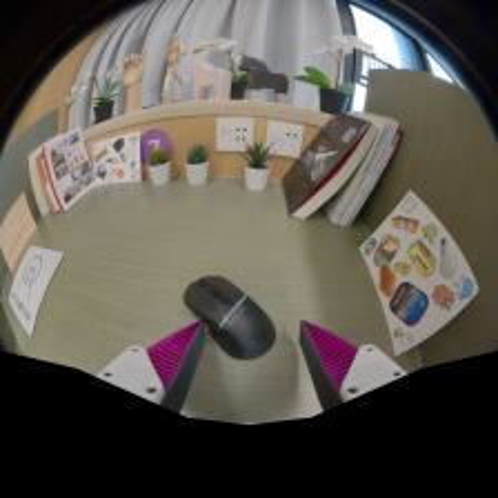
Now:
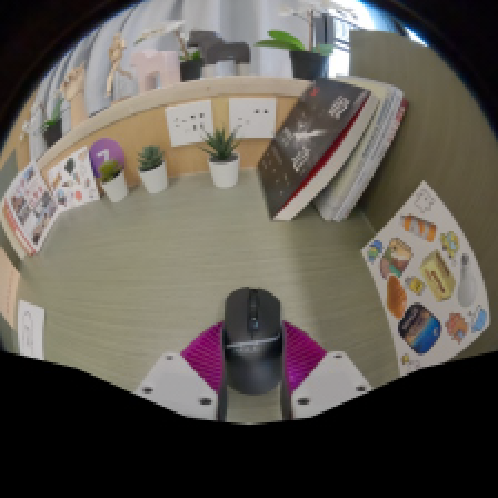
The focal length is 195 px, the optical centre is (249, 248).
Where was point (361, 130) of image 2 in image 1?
[363, 151]
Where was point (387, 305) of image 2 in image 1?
[380, 287]
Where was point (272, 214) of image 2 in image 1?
[290, 212]
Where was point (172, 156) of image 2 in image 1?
[215, 159]
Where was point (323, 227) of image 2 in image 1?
[330, 229]
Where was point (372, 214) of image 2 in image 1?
[370, 223]
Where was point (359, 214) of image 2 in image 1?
[360, 224]
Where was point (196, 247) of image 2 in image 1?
[228, 225]
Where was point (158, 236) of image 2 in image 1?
[197, 213]
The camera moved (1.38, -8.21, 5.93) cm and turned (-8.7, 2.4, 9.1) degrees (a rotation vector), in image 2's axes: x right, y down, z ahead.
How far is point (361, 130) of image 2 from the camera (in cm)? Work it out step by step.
Match in image 1: (363, 151)
Lens distortion: too large to triangulate
Estimated depth ≈ 17.3 cm
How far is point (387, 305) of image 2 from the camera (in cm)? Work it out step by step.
Match in image 1: (380, 287)
Lens distortion: too large to triangulate
Estimated depth ≈ 19.4 cm
